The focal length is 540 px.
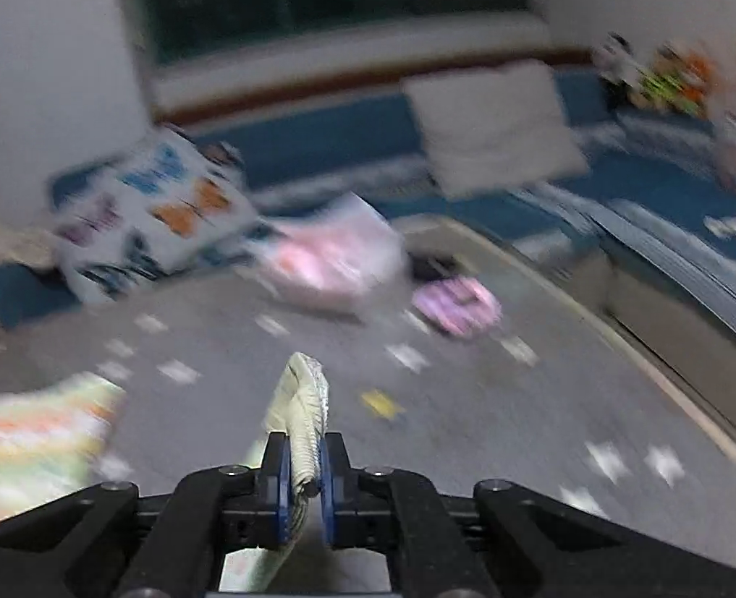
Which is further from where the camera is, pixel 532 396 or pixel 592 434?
pixel 532 396

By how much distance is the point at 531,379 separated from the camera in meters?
0.36

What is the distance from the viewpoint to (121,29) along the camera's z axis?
5.490ft

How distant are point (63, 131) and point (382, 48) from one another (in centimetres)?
148.7

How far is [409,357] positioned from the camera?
41.2cm

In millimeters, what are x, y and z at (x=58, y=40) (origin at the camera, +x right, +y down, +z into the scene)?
(-1125, -995, 1608)

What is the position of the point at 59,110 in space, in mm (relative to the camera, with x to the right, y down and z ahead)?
(-1146, -733, 1715)

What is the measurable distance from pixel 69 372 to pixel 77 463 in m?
0.17

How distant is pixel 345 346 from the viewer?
440mm

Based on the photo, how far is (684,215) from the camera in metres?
1.34

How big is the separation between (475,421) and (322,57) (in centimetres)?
232.8

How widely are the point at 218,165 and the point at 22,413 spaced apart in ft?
4.70

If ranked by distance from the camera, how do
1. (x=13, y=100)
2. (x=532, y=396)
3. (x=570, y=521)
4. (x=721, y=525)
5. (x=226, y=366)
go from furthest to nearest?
(x=13, y=100) > (x=226, y=366) > (x=532, y=396) > (x=721, y=525) > (x=570, y=521)

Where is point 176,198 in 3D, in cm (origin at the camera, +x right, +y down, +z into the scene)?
(-57.3, -31.0, 154.6)

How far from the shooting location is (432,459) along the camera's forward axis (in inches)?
12.22

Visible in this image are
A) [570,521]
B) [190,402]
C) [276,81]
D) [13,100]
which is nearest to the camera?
[570,521]

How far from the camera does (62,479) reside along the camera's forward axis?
1.025 ft

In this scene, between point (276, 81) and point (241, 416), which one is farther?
point (276, 81)

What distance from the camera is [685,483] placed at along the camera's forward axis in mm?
254

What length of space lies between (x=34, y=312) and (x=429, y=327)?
1.35 meters

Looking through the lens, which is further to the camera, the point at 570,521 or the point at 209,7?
the point at 209,7

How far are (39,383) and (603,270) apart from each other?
1435 millimetres

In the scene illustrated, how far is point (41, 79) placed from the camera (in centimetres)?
164.5
